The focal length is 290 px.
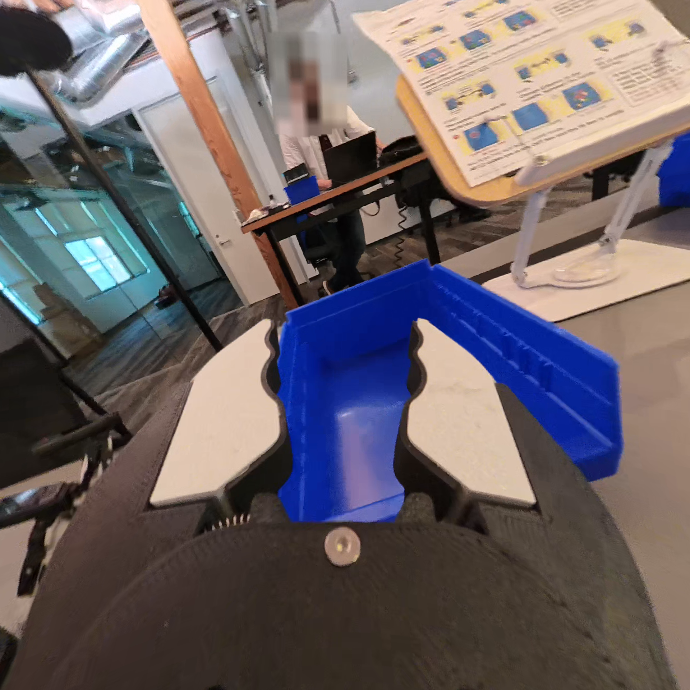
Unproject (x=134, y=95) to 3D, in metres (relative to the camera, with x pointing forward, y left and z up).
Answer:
(2.991, 2.178, 2.583)

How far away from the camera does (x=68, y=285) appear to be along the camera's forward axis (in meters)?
4.931

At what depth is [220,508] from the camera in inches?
2.43

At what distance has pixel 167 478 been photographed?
63 mm

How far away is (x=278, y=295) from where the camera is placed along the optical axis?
4.220 m

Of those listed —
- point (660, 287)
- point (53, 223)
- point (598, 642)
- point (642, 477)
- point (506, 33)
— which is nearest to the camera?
point (598, 642)

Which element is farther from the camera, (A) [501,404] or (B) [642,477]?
(B) [642,477]

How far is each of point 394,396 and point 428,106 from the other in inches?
13.71

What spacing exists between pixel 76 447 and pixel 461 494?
1.026 m

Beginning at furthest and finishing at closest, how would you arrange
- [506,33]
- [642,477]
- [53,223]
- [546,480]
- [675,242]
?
1. [53,223]
2. [675,242]
3. [506,33]
4. [642,477]
5. [546,480]

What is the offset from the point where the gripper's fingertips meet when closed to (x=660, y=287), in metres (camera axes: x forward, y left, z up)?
(0.190, -0.363, 0.055)

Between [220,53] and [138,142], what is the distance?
165.3 cm

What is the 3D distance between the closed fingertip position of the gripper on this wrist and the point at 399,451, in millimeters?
80

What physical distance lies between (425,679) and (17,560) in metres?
0.837

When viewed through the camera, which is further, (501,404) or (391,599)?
(501,404)

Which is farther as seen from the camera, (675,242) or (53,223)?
(53,223)

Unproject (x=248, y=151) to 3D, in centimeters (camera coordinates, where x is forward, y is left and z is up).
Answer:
(340.1, 113.8, 227.4)

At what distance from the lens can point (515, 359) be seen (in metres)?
0.242

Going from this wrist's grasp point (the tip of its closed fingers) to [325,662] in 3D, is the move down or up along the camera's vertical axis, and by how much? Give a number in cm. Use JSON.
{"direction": "down", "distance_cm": 5.2}

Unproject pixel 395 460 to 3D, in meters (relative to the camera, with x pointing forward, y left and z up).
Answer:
(0.077, -0.014, -0.031)

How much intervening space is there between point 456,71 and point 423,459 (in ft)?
1.564

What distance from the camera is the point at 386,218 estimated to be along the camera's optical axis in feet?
14.678

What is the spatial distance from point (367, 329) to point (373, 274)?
3134 mm

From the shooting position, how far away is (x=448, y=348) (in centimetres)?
10.5

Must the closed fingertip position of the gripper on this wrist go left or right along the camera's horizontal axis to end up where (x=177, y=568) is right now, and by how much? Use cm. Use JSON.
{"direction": "left", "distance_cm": 2.7}

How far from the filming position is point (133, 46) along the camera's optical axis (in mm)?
2497

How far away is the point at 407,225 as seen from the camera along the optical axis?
456.3 cm
